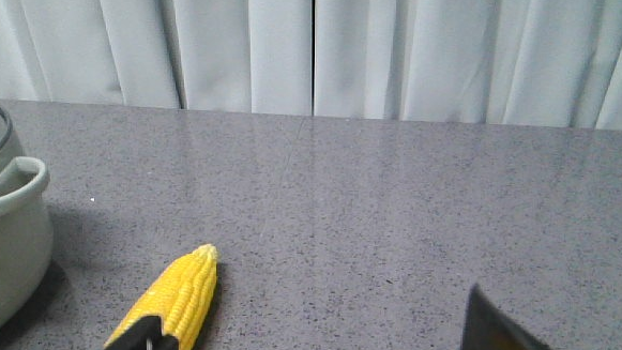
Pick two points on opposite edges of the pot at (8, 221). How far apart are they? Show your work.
Real size ≈ 14.8 cm
Opposite edges: (9, 117), (9, 317)
Size in pixels = 317 − 117 = 200 px
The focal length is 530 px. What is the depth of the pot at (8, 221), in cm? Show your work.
Depth = focal length × real size ÷ size in pixels = 530 × 14.8 ÷ 200 = 39.2 cm
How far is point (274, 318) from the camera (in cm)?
41.6
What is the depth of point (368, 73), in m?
0.737
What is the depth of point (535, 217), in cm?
54.1
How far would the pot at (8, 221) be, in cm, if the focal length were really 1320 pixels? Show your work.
Depth = focal length × real size ÷ size in pixels = 1320 × 14.8 ÷ 200 = 97.7 cm
